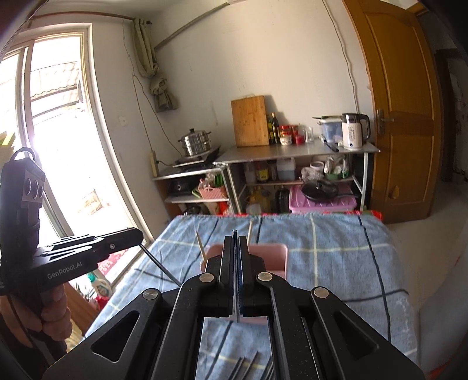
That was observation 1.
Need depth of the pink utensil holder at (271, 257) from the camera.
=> About 31.3 cm
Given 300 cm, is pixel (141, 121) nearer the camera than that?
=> Yes
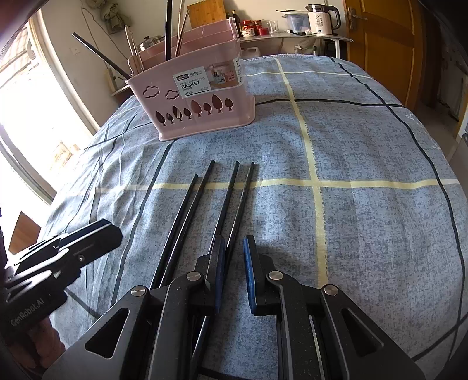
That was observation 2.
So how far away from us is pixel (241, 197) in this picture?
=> About 15.2 cm
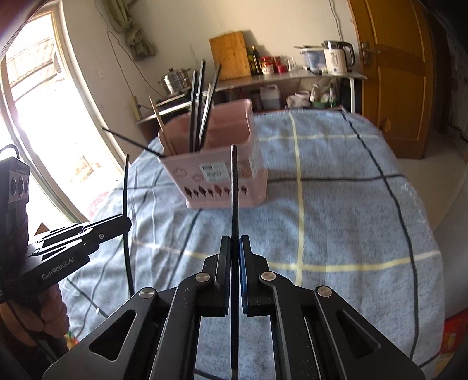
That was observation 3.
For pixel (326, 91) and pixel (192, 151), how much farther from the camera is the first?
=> About 91.0 cm
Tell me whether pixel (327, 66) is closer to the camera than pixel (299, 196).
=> No
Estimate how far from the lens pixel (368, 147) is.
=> About 30.1 cm
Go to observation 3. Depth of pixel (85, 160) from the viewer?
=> About 301.4 cm
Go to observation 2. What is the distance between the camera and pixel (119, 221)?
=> About 17.4 cm
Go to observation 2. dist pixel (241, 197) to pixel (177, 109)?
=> About 15.3 cm
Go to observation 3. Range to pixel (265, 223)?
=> About 25.5 cm
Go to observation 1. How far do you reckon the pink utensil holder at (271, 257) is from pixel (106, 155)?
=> About 147.5 cm
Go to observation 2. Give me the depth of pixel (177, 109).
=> About 21.1 cm
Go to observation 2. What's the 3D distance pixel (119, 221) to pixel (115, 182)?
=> About 7.8 cm
